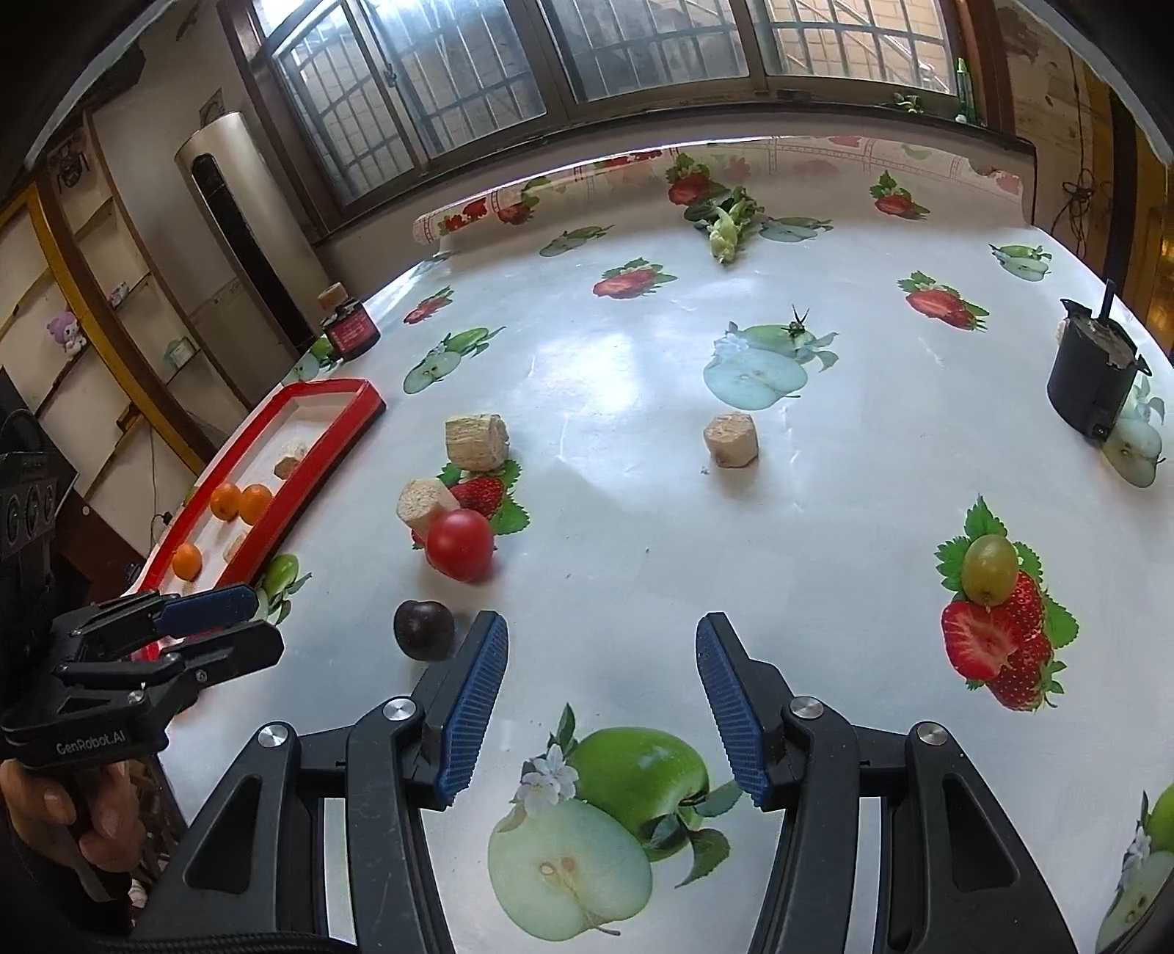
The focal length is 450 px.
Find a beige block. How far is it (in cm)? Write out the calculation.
Position in the image: (731, 439)
Endpoints: (726, 413), (735, 466)
Size in the image = sqrt((735 - 726)^2 + (466 - 413)^2) = 54 px
Actual size ≈ 2.5 cm
Depth = focal length * actual size / size in the image = 450 * 2.5 / 54 = 20.8 cm
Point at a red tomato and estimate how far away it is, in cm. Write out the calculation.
Position in the image: (458, 544)
Endpoints: (452, 577), (467, 509)
Size in the image = sqrt((467 - 452)^2 + (577 - 509)^2) = 70 px
Actual size ≈ 3.2 cm
Depth = focal length * actual size / size in the image = 450 * 3.2 / 70 = 20.6 cm
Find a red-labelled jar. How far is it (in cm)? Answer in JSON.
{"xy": [348, 326], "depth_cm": 44.0}
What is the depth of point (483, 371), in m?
0.332
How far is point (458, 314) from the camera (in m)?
0.435
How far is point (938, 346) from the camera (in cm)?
22.0
